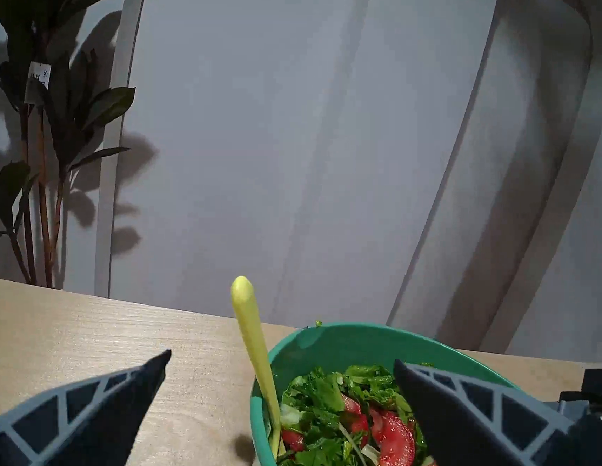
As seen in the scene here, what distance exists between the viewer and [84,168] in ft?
3.808

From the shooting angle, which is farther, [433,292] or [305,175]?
[433,292]

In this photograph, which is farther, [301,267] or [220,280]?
[220,280]

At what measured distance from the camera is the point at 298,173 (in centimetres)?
148.3

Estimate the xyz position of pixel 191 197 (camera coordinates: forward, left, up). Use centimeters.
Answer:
(145.1, 46.7, 15.9)

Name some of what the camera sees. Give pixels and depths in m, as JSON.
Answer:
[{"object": "utensil", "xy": [258, 354], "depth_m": 0.172}]

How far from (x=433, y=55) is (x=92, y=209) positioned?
1.391 metres

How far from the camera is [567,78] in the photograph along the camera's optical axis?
1.592 m

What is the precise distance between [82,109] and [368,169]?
3.380ft

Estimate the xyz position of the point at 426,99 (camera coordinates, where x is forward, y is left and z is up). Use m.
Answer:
(1.311, -0.478, 0.514)

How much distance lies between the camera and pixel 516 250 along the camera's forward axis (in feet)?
5.972

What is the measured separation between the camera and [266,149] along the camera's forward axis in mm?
1440

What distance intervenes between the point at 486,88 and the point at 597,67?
0.712 meters

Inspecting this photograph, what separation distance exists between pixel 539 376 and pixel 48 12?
1430mm

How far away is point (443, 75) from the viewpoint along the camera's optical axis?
4.241 feet

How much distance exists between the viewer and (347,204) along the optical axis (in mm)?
1383

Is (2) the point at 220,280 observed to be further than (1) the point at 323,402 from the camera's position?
Yes

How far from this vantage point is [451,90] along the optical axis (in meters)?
1.316
